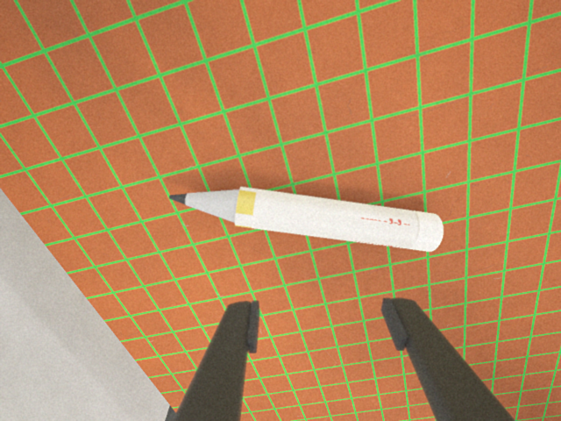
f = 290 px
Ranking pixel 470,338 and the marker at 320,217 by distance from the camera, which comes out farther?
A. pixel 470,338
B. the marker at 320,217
A
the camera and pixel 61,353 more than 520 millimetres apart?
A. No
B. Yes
A
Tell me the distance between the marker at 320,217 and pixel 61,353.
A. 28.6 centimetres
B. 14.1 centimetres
A
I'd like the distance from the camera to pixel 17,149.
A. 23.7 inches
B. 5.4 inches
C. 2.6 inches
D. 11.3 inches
B
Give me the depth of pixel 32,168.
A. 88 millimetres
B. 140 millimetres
B
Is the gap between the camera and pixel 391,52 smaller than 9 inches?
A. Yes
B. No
A
